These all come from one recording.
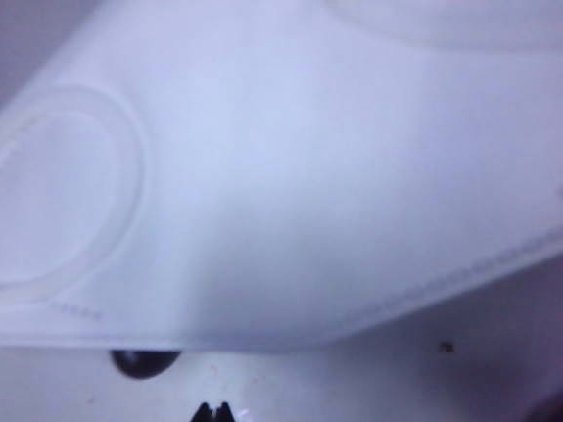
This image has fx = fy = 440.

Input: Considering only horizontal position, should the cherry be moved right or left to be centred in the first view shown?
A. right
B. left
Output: A. right
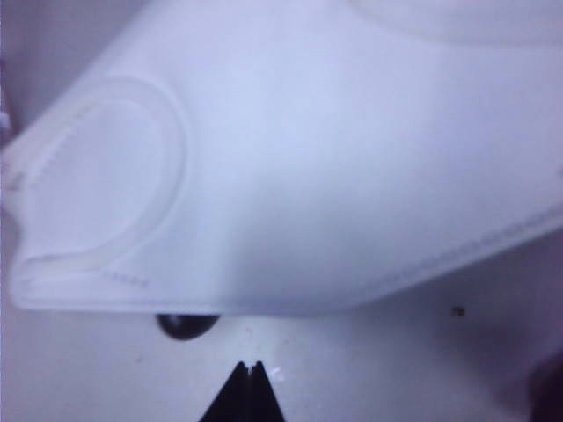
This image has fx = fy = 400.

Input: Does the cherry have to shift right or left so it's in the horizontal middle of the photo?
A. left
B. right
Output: B. right
